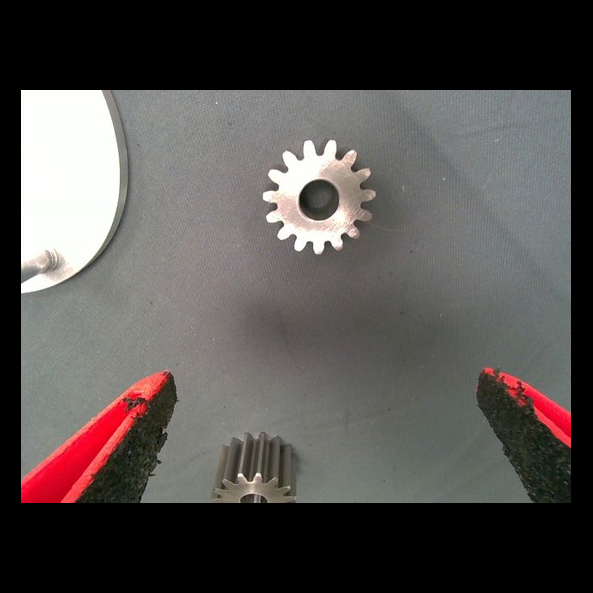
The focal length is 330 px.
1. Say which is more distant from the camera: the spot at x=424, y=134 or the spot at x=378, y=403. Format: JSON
{"answer": "spot at x=378, y=403"}
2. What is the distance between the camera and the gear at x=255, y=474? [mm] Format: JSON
{"answer_mm": 176}
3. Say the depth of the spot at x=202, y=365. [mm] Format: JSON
{"answer_mm": 184}
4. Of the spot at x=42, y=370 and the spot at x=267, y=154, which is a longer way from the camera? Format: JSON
{"answer": "spot at x=42, y=370"}
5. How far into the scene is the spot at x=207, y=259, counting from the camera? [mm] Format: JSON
{"answer_mm": 157}
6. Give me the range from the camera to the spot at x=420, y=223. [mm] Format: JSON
{"answer_mm": 149}
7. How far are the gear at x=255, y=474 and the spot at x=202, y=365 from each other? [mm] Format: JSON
{"answer_mm": 65}
